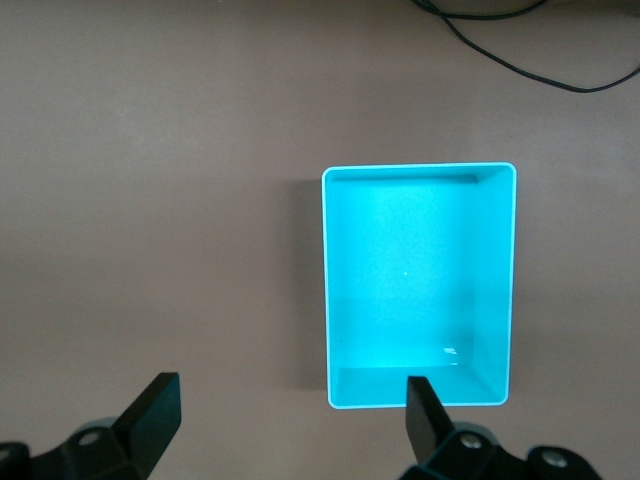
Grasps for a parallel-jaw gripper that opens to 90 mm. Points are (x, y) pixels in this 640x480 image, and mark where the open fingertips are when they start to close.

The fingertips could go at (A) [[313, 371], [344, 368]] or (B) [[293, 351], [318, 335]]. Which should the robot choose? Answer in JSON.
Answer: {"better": "A", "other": "finger_hits_object"}

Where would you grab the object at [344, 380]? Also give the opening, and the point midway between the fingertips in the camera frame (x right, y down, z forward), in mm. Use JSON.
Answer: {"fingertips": [[317, 377], [340, 361]], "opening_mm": 38, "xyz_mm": [9, 170, 513]}

